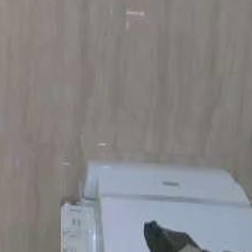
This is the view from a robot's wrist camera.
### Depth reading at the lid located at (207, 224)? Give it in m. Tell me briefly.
0.898m from the camera.

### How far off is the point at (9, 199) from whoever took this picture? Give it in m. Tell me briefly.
Somewhere near 1.143m.

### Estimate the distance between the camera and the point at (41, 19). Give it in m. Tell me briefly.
Looks like 1.108m.

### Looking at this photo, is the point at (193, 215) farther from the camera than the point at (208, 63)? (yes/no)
no

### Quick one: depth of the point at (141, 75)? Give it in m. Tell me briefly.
Around 1.196m.

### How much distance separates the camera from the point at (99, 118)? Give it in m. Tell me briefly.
1.187m.

